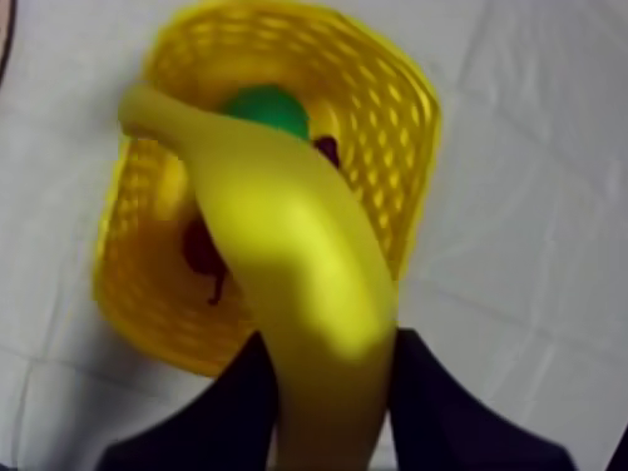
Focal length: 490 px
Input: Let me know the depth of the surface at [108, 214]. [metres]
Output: That's 0.226 m.
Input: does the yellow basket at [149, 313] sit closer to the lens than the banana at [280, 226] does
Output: No.
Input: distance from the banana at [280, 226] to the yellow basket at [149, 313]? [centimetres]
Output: It comes to 20.2 cm.
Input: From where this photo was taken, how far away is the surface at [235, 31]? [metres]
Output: About 0.274 m.
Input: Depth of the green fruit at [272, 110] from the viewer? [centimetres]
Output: Close to 29.2 cm.
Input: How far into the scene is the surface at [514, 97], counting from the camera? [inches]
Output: Around 15.9 in.
